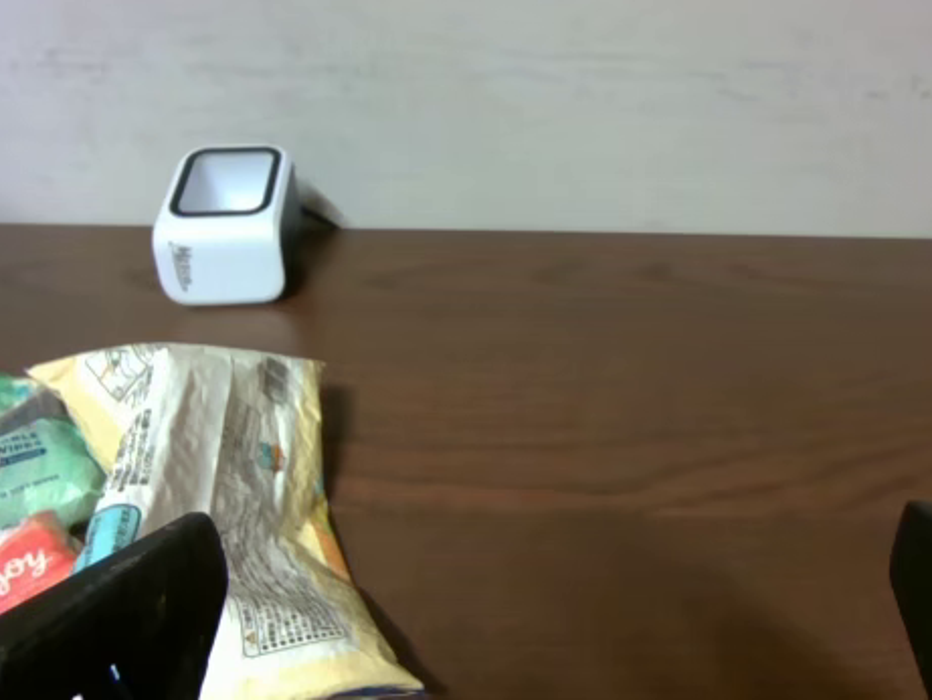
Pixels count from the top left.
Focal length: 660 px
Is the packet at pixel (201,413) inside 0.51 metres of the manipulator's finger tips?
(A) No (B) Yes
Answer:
B
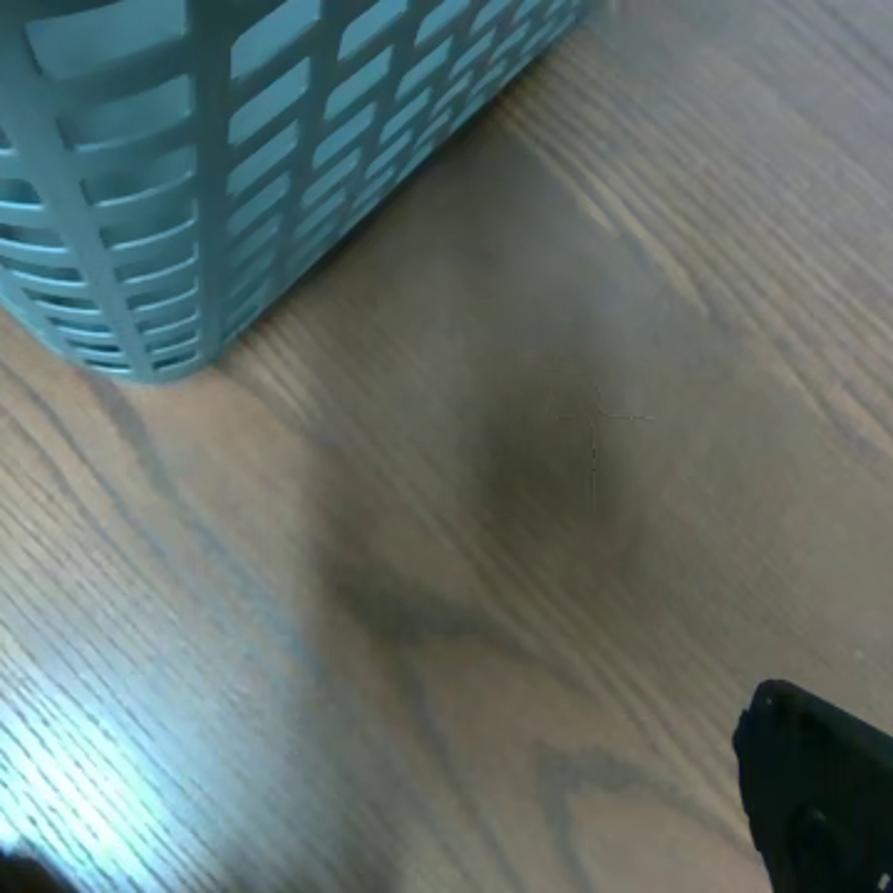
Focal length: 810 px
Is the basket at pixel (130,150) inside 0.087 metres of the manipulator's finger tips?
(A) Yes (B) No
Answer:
B
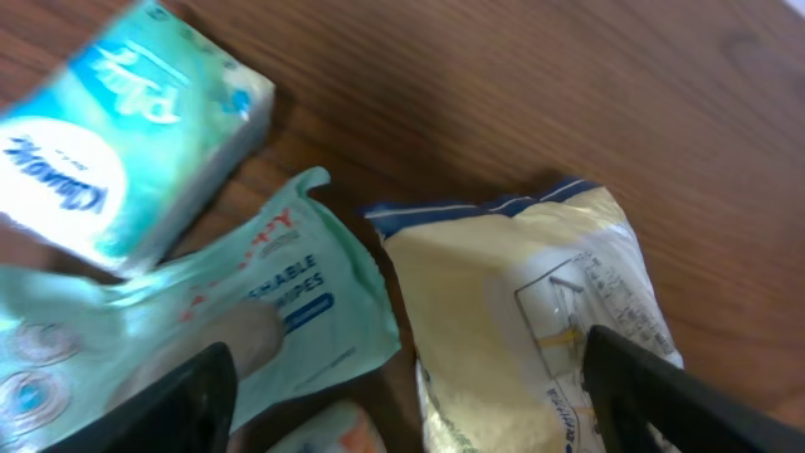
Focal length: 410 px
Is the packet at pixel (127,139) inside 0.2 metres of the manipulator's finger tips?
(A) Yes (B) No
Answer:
A
